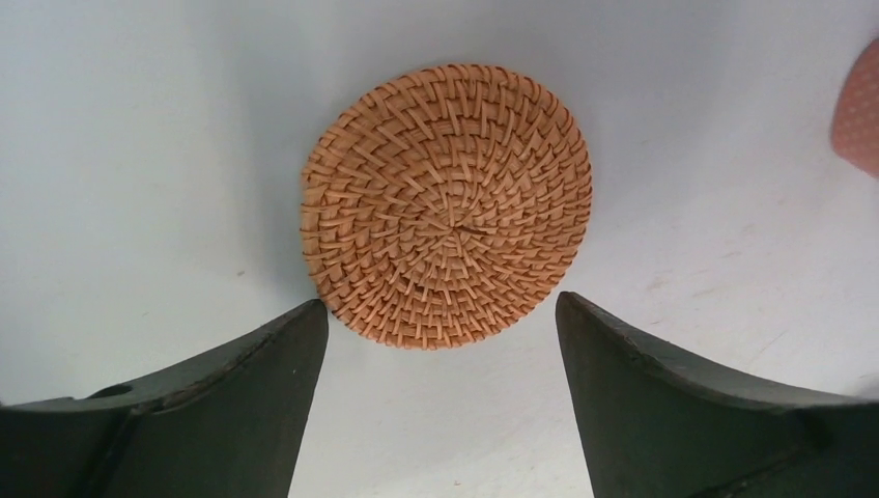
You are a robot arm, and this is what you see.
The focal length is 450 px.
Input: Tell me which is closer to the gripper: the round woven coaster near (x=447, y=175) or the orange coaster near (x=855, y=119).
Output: The round woven coaster
